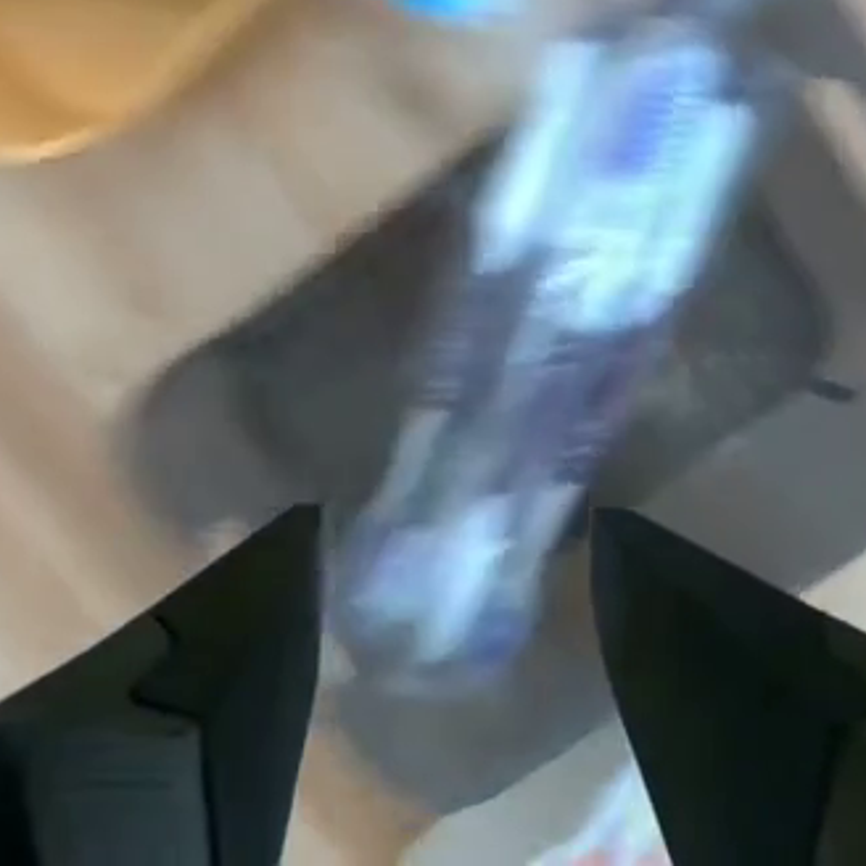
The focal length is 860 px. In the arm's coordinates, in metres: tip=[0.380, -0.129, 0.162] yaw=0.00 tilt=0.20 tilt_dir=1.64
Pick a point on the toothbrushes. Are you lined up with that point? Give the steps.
Toothbrushes: at (550, 378)
Going straight down, the gripper lands at: (425, 391)
Offset right in the picture ≈ 0.031 m
Offset up in the picture ≈ 0.005 m
Picture right, in the arm's axes = (cos(yaw), sin(yaw)) = (cos(0.00), sin(0.00)) = (1.000, 0.000)
Picture up, in the arm's axes = (-sin(yaw), cos(yaw)) = (0.000, 1.000)
Move = offset right × picture right + offset up × picture up = 0.031 × (1.000, 0.000) + 0.005 × (0.000, 1.000) = (0.031, 0.005) m
Target = tip + move = (0.380, -0.129) + (0.031, 0.005) = (0.411, -0.124) m
Length of the move = √(0.031² + 0.005²) = 0.031 m
Lined up (within 0.02 m)? 0.031 ≥ 0.02, so no
